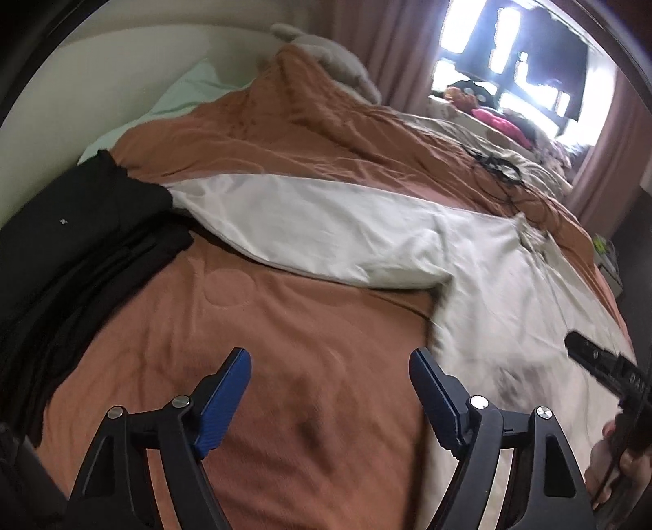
depth reading for the surface at column 419, row 142 (m): 0.595
which farther the surface at column 333, row 459 or the surface at column 238, row 315: surface at column 238, row 315
distance from camera to the surface at column 335, row 113 (m): 0.590
the surface at column 532, row 310 z distance from camera (m): 0.311
